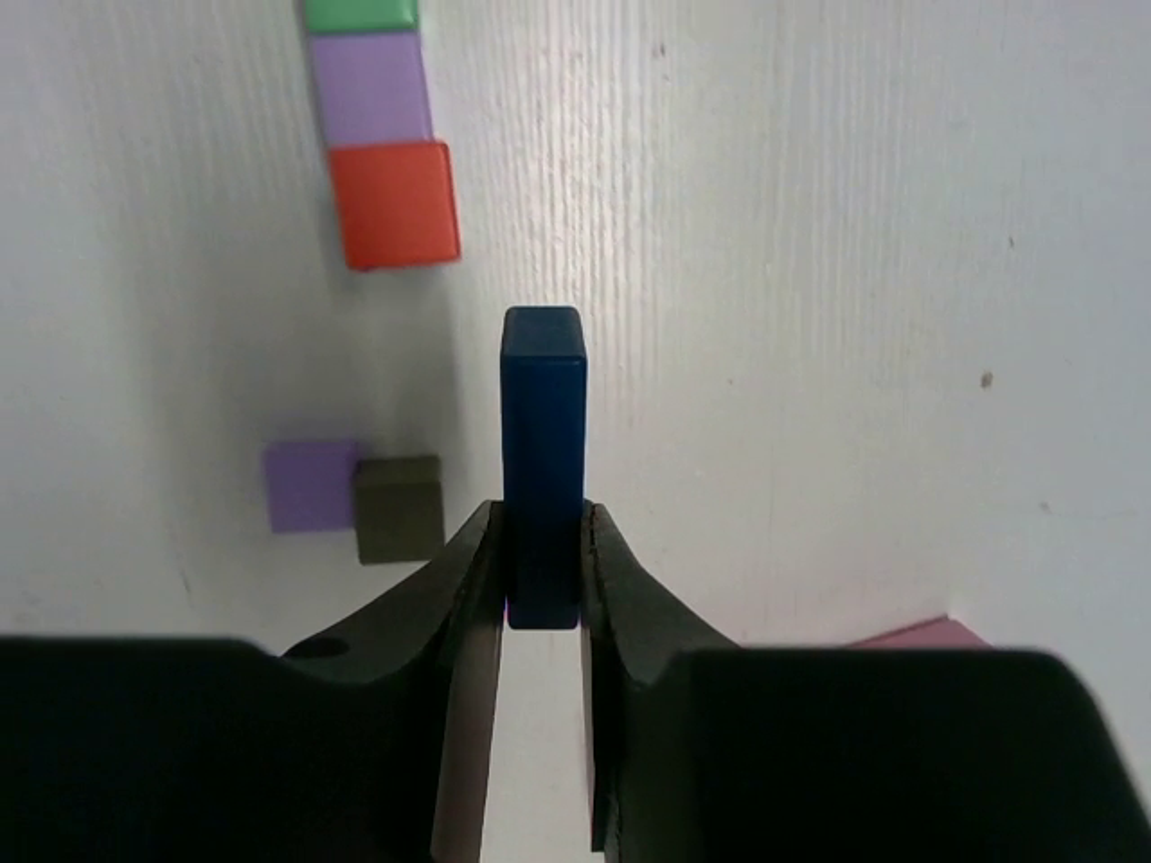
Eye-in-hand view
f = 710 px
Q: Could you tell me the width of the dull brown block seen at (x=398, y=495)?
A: 29 millimetres
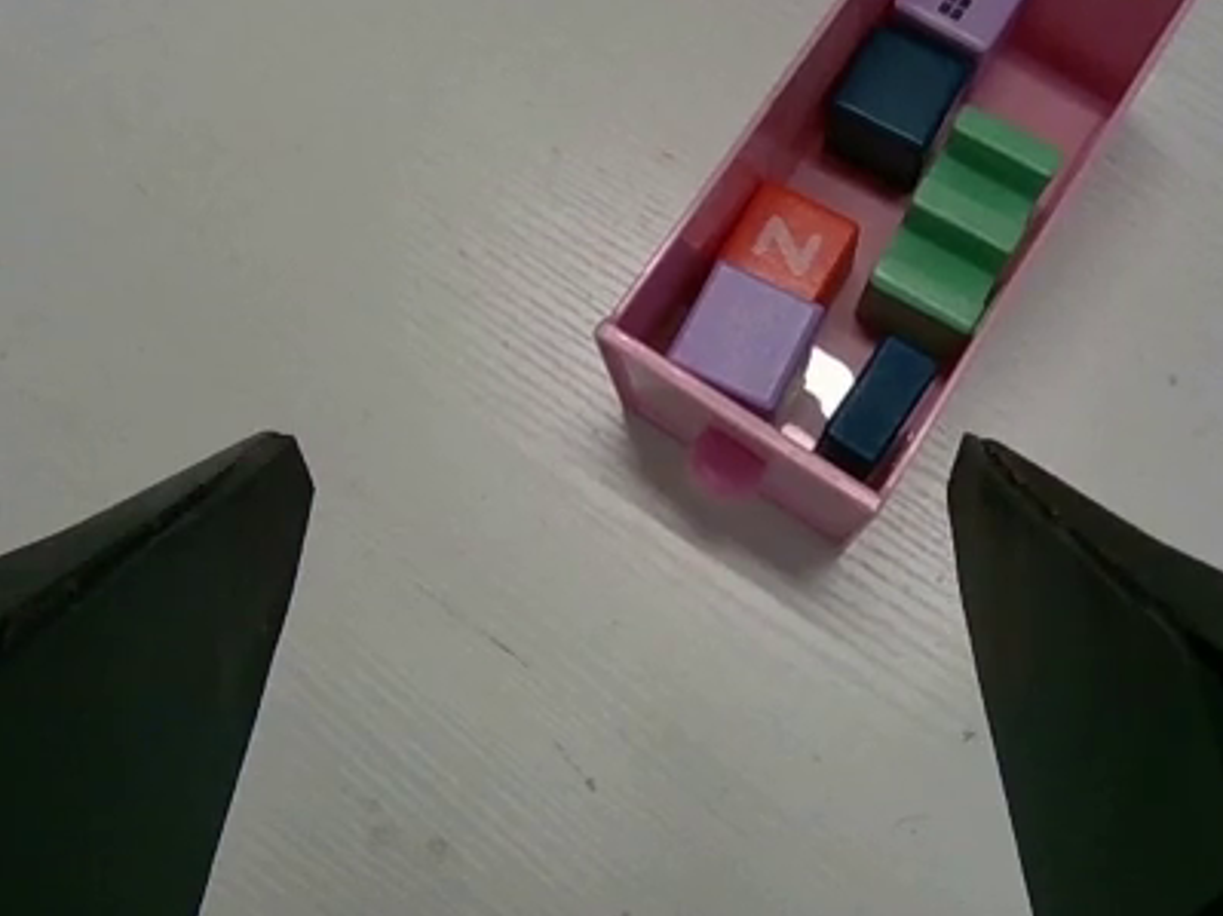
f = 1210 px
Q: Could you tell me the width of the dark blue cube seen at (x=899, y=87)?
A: 30 millimetres
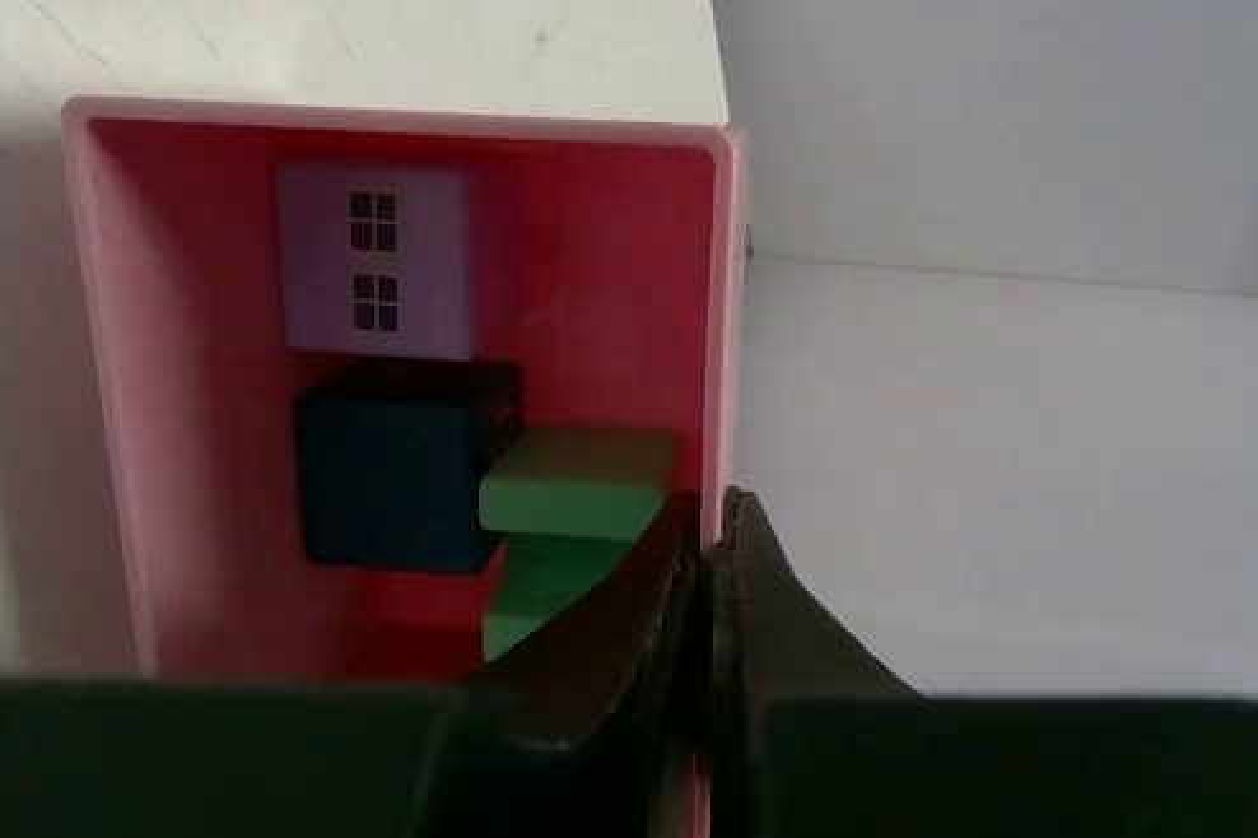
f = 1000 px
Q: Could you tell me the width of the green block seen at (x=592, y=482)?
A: 29 millimetres
